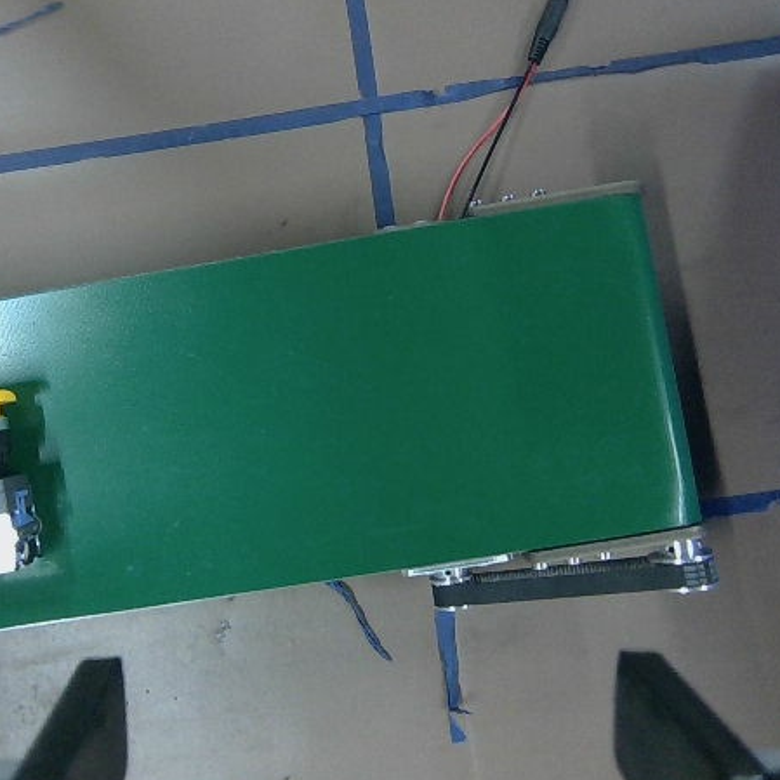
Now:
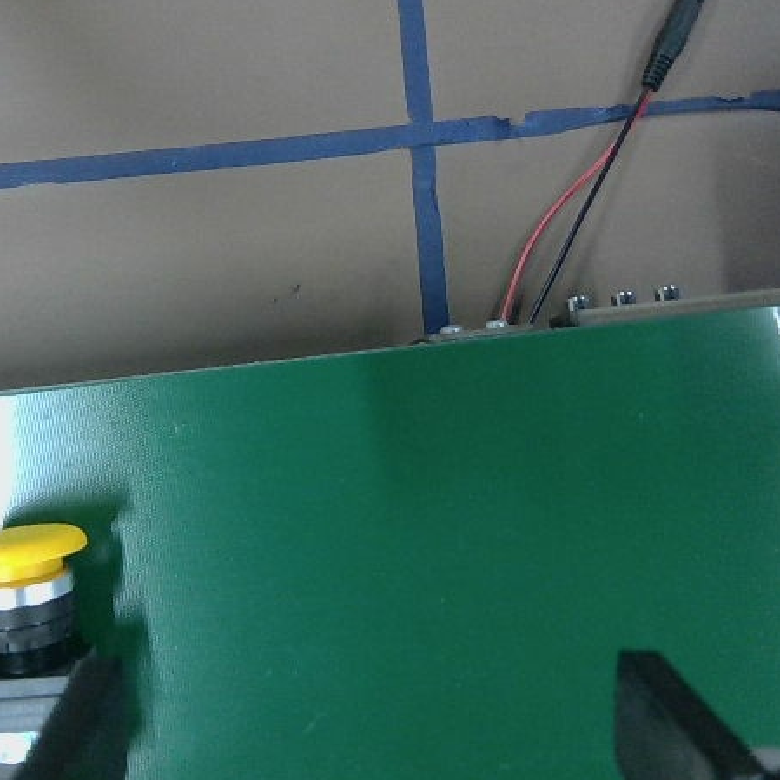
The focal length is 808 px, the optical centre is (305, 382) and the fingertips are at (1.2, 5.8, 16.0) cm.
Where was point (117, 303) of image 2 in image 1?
[152, 240]
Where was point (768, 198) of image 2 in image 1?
[628, 135]
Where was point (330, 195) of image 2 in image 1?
[306, 154]
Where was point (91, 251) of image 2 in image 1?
[132, 204]
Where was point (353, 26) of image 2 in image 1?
[316, 33]
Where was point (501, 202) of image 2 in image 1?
[431, 151]
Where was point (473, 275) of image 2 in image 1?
[413, 206]
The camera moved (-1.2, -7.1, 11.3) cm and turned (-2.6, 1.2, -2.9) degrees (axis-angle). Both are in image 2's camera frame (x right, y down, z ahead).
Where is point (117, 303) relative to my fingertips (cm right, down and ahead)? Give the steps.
Match in image 1: (152, 240)
Lens distortion: small
Corrected for the turn = (152, 240) rotated by (2.6, -1.2, 2.9) degrees = (141, 193)
Disparity in y = 193 − 303 = -110 px
Pixels from centre = 193 − 382 = -189 px
Depth = (focal length × move down − pixels from centre × move ahead) / disparity = (808 × (-7.1) − (-189) × 11.3) / (-110) = (-5736.8 − (-2135.7)) / (-110) = -3601.1 / (-110) = 32.7 cm
Right of the camera = (x − centre x) × depth / focal length = (117 − 305) × 32.7 / 808 = -7.6 cm
Down from the camera = (y − centre y) × depth / focal length = (303 − 382) × 32.7 / 808 = -3.2 cm
Offset = (right, down, depth) − fingertips = (-7.6, -3.2, 32.7) − (1.2, 5.8, 16.0) = (-8.8, -9.0, 16.7) cm
Between the fingers? no
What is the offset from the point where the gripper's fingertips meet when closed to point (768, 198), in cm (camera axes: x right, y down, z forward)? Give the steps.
Match in image 1: (628, 135)
Lens distortion: small
Corrected for the turn = (628, 135) rotated by (2.6, -1.2, 2.9) degrees = (626, 113)
Disparity in x = 626 − 768 = -142 px
Pixels from centre = 626 − 305 = 321 px
Depth = (focal length × move right − pixels from centre × move ahead) / disparity = (808 × (-1.2) − 321 × 11.3) / (-142) = (-969.6 − 3627.3) / (-142) = -4596.9 / (-142) = 32.4 cm
Right of the camera = (x − centre x) × depth / focal length = (768 − 305) × 32.4 / 808 = 18.6 cm
Down from the camera = (y − centre y) × depth / focal length = (198 − 382) × 32.4 / 808 = -7.4 cm
Offset = (right, down, depth) − fingertips = (18.6, -7.4, 32.4) − (1.2, 5.8, 16.0) = (17.4, -13.2, 16.4) cm
Between the fingers? no
